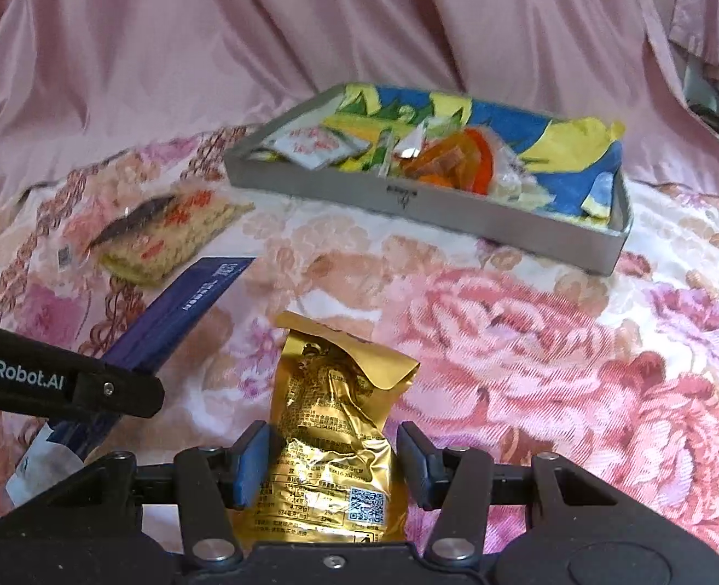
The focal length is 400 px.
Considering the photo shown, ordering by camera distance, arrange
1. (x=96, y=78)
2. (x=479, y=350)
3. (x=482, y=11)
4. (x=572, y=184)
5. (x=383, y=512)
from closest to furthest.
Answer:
(x=383, y=512) → (x=479, y=350) → (x=572, y=184) → (x=482, y=11) → (x=96, y=78)

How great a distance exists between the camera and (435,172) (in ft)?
1.039

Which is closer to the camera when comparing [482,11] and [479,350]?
[479,350]

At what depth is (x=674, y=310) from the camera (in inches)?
9.40

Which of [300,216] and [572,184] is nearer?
[300,216]

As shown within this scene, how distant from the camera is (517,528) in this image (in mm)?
151

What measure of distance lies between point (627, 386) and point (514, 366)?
0.245ft

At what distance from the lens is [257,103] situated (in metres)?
0.543

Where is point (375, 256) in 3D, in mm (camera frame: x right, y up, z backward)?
(11, 25, -286)

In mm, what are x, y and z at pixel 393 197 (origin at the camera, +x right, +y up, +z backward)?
(26, 72, -306)

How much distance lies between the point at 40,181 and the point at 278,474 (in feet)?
1.768

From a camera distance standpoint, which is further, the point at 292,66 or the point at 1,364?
the point at 292,66

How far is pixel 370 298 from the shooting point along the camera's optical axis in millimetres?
254

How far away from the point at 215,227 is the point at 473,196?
0.643 ft

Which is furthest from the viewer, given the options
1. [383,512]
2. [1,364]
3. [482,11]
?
[482,11]

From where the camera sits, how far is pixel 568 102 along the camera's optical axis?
46.9 centimetres

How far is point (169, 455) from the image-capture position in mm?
177

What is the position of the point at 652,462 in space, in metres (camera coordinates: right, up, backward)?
(0.159, -0.085, -0.163)

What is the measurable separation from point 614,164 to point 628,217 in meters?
0.112

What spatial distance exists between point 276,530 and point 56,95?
662 mm

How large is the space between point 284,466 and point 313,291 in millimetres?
155

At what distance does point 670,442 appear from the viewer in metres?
0.168

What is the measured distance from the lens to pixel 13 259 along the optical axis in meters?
0.309
